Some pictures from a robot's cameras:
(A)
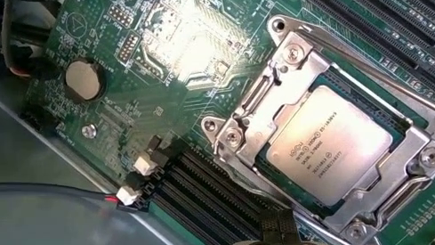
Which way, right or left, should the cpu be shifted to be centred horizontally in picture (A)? left
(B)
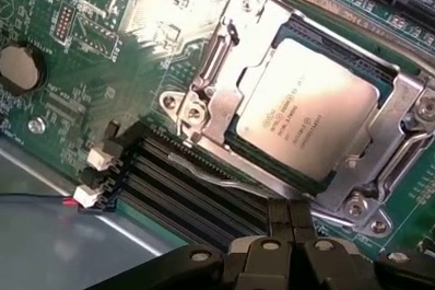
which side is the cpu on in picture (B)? right
